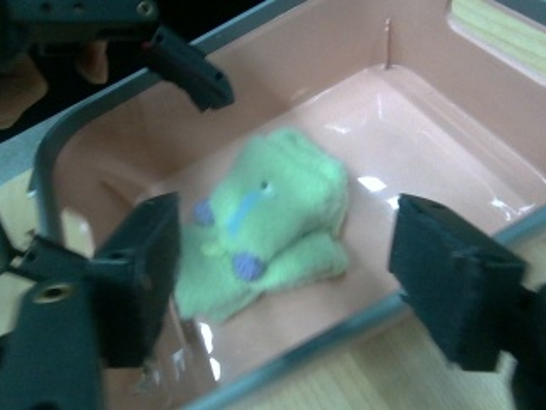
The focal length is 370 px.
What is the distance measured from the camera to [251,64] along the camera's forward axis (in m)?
0.254

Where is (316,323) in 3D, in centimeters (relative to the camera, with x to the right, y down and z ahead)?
(2.4, 6.7, 21.1)

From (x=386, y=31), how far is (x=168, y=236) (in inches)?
10.04

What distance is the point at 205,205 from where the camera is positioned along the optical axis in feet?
0.717

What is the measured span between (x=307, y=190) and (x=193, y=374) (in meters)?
0.125

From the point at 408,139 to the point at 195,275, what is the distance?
17.0cm

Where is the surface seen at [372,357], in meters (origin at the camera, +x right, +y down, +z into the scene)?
(0.052, 0.080, 0.198)

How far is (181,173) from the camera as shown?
28.9cm

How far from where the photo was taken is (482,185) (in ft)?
0.759

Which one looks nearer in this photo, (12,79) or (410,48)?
(12,79)

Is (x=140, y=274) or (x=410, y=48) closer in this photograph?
(x=140, y=274)

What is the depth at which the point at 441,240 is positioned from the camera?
0.079 metres

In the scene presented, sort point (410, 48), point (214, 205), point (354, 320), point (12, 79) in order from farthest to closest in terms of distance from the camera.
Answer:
point (410, 48), point (214, 205), point (12, 79), point (354, 320)

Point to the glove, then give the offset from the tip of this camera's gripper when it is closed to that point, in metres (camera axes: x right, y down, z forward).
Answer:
(273,222), offset (-0.002, 0.003, 0.081)

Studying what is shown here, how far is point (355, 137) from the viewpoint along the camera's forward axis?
271mm

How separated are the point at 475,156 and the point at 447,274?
0.195 metres

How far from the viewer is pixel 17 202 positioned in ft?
1.058

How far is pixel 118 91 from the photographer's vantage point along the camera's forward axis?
0.743 ft
